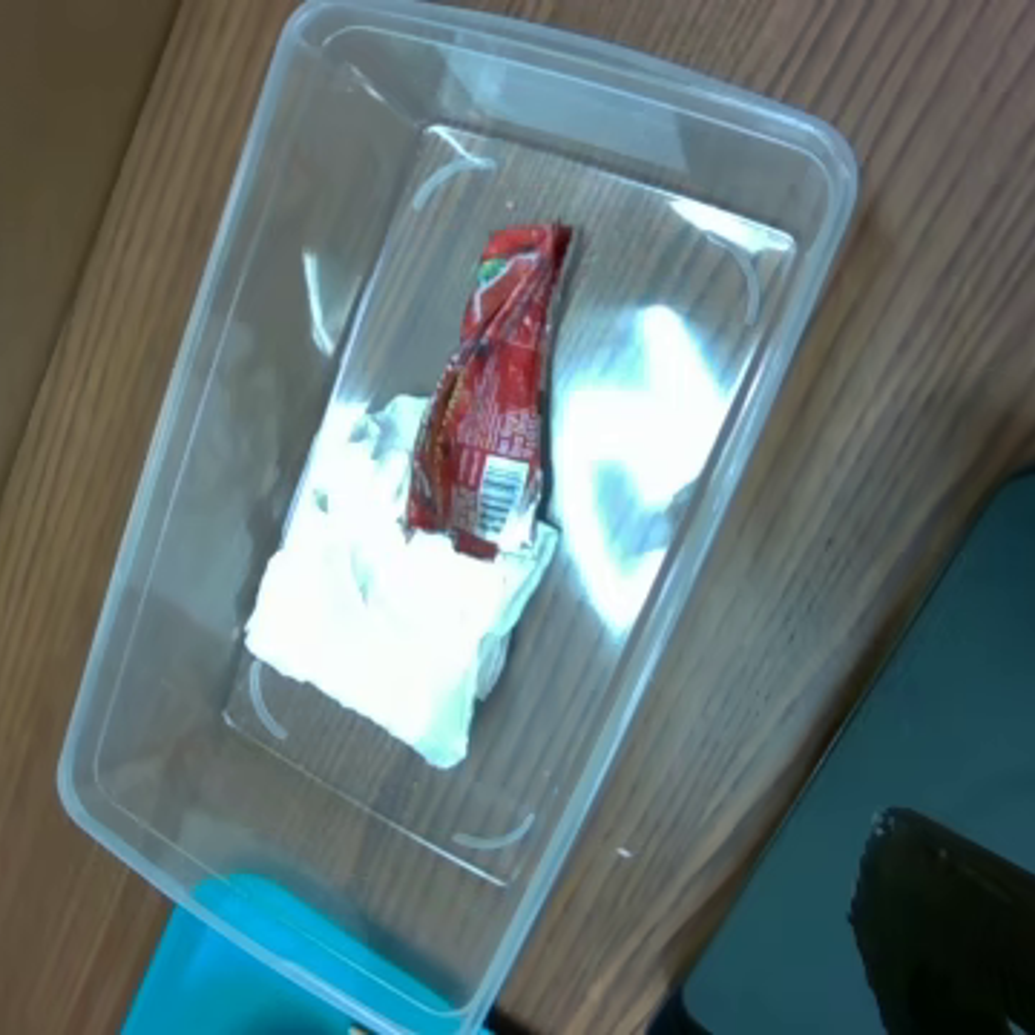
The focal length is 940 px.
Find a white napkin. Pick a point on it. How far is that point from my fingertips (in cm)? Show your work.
Where the fingertips would meet: at (403, 856), depth ≈ 9.5 cm
White napkin: at (386, 613), depth ≈ 40.3 cm
Forward = object depth - fingertip depth = 40.3 - 9.5 = 30.8 cm
Right of the fingertips ≈ -0.8 cm
Down from the fingertips ≈ 0.8 cm
Total distance = sqrt(forward^2 + right^2 + down^2) = sqrt(30.8^2 + (-0.8)^2 + 0.8^2) = 30.8 cm
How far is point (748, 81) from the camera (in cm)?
34.0
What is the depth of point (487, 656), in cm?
38.8
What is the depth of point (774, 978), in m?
0.36
